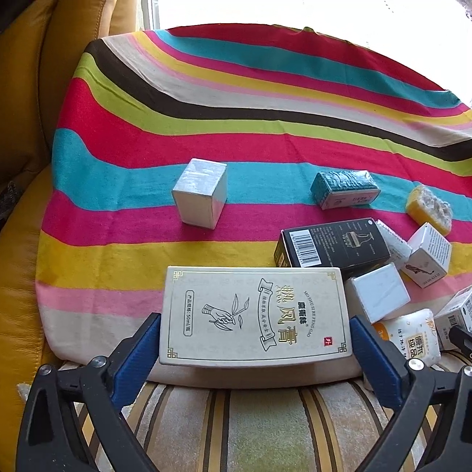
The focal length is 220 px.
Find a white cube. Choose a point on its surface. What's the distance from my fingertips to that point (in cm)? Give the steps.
Where the fingertips would meet: pixel (256, 309), depth ≈ 13.1 cm
White cube: pixel (199, 192), depth ≈ 15.9 cm
Ahead = object depth − fingertip depth = 15.9 − 13.1 = 2.8 cm
Right of the fingertips ≈ -4.3 cm
Down from the fingertips ≈ -7.8 cm
Distance = √(ahead² + right² + down²) = √(2.8² + (-4.3)² + (-7.8)²) = 9.3 cm
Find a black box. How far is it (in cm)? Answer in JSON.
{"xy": [354, 246], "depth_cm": 15.2}
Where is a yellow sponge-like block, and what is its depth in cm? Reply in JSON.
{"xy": [424, 207], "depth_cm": 19.9}
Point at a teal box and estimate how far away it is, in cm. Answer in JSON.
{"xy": [334, 189], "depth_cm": 19.1}
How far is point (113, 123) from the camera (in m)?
0.204
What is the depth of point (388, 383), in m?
0.063
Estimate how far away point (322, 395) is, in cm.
13.5
